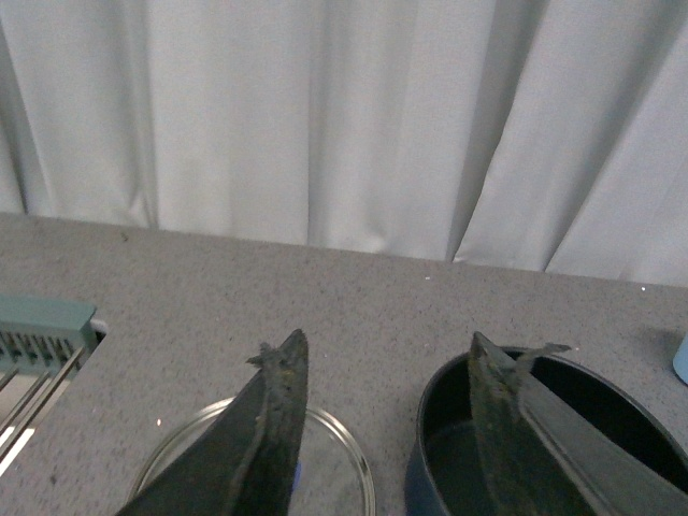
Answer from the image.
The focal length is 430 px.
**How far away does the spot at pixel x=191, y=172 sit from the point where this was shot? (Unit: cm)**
53.0

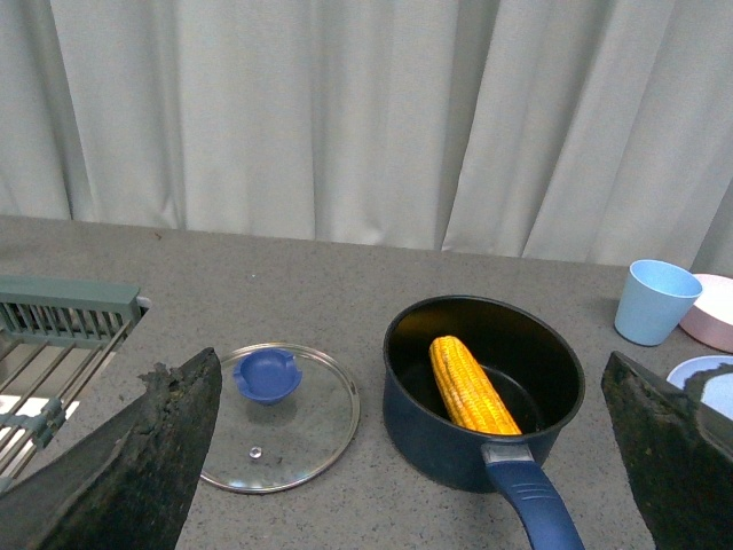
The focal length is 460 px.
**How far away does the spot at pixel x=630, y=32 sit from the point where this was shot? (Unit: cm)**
52.5

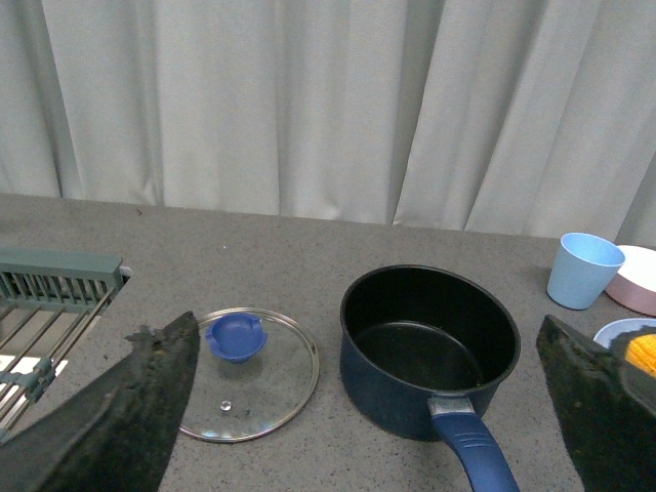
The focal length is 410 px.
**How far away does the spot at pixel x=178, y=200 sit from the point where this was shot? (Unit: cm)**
71.6

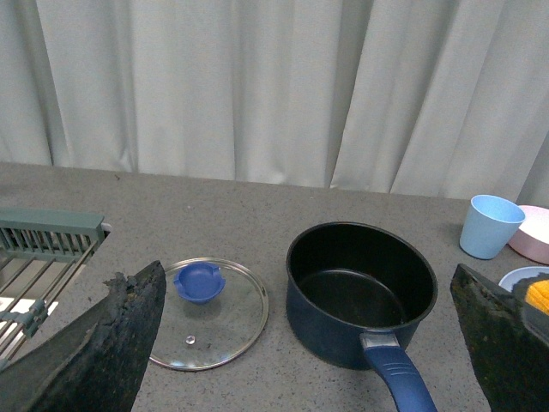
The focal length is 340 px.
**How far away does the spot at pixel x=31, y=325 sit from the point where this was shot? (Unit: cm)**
43.8

